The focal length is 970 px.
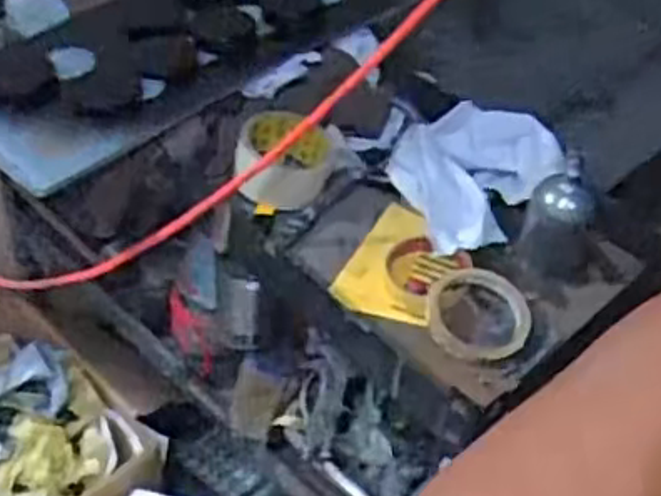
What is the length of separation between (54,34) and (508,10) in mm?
491

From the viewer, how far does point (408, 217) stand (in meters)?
0.969

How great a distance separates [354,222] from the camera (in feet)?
3.178

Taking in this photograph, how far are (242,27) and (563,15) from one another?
0.343 m

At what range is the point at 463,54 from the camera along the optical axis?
3.459 ft

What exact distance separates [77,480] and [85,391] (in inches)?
4.78

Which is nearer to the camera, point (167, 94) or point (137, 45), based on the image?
point (167, 94)

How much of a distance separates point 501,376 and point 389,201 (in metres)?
0.241

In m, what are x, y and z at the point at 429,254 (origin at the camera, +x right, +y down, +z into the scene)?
(0.095, 0.006, 0.924)

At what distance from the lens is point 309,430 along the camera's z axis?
3.217ft

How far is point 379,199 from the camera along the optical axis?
3.228ft

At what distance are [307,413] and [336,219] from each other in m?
0.215

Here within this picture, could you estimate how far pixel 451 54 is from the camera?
1.035 metres

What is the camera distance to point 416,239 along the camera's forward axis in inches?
36.54

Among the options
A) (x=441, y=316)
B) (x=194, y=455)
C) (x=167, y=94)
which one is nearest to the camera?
(x=441, y=316)

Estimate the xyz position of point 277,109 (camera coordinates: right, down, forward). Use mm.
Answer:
(-53, -141, 998)

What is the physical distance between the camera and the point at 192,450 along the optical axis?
57.69 inches

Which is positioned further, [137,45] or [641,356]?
[137,45]

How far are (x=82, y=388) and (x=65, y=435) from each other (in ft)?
0.245

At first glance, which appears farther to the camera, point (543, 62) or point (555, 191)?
point (543, 62)

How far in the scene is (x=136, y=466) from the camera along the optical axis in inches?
49.31

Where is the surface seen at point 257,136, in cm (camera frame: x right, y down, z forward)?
(-7.0, -10.8, 95.4)

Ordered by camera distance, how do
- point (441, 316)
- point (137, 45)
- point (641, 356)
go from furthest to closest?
1. point (137, 45)
2. point (441, 316)
3. point (641, 356)
